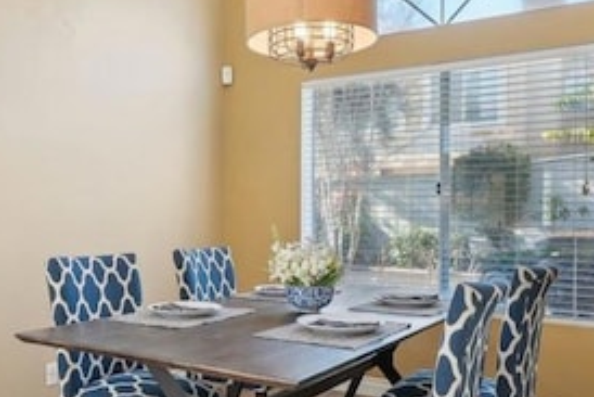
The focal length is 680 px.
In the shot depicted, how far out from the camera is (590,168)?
12.6ft

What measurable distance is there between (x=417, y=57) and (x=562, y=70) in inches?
32.0

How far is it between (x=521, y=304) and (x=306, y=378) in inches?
37.7

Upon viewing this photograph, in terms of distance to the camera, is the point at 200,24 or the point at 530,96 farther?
the point at 200,24

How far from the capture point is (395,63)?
4.34 m

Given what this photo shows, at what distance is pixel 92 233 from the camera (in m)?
3.82

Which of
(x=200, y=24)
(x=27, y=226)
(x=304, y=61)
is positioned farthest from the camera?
(x=200, y=24)

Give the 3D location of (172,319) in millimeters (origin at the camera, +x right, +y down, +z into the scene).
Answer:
(-476, 458, 2502)

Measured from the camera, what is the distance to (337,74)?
4537mm

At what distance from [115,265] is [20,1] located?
153 cm

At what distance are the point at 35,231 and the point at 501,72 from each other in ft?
9.05

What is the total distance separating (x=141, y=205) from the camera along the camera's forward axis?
4194mm

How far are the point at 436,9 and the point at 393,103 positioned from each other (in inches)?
23.8

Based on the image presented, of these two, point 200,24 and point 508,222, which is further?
point 200,24

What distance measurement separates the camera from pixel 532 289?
7.99ft

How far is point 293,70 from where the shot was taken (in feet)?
15.4

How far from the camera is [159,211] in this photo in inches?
171

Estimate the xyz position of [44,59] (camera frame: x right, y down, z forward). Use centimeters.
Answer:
(-137, -75, 354)

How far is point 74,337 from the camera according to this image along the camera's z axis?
2237 mm

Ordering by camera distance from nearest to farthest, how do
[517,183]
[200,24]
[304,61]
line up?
[304,61] → [517,183] → [200,24]

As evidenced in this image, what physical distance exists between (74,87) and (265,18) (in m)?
1.59

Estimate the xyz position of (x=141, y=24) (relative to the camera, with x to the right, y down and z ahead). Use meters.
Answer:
(-1.00, -1.10, 4.23)

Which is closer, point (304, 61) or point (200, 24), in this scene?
point (304, 61)
